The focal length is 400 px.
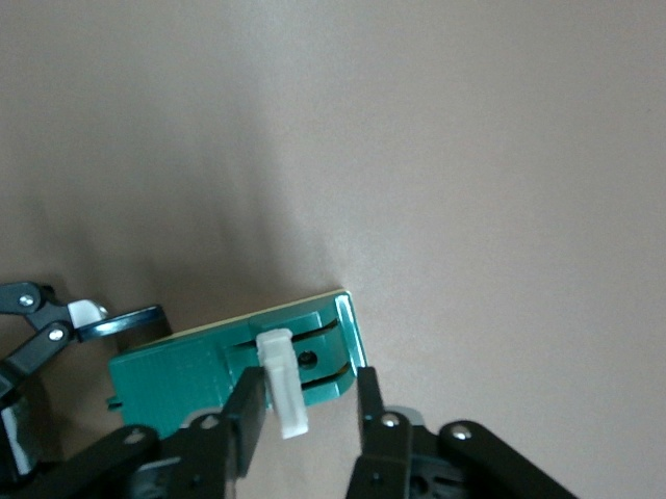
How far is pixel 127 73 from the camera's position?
0.22m

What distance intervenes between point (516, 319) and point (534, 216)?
0.06 metres

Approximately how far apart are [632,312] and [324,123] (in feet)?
0.74

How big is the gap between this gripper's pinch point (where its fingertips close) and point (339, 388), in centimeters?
2.4

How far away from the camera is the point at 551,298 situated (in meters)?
0.25

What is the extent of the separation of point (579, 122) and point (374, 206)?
0.14 meters

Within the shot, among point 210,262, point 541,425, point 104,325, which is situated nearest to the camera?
point 104,325

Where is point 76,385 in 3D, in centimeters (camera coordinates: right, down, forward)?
(-13.7, 7.1, 21.1)

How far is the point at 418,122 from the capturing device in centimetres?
23.6

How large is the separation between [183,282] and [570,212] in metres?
0.23

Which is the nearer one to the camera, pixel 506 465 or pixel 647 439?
pixel 506 465

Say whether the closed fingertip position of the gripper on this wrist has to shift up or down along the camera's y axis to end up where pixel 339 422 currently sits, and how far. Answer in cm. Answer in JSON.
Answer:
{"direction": "down", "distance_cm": 3.8}

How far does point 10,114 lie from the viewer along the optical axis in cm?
20.8

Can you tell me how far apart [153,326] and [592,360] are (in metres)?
0.26

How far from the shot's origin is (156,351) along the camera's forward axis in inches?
7.41

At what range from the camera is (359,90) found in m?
0.23

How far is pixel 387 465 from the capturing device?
9.0 centimetres

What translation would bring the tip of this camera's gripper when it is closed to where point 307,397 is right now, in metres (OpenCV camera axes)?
(-0.002, 0.006, 0.017)

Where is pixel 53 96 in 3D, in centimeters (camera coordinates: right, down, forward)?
(-14.9, -8.2, 21.1)

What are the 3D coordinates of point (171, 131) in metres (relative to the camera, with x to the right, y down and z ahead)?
(-0.090, -0.065, 0.218)

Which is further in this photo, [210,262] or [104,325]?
[210,262]

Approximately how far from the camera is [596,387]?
249mm

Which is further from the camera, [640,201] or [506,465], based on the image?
[640,201]

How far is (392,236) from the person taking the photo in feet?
0.77

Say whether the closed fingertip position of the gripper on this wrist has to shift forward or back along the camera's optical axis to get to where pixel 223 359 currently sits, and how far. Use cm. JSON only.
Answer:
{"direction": "forward", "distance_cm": 2.8}

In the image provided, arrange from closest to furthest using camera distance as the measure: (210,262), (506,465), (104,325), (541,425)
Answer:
(506,465) < (104,325) < (210,262) < (541,425)

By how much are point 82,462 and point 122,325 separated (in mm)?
103
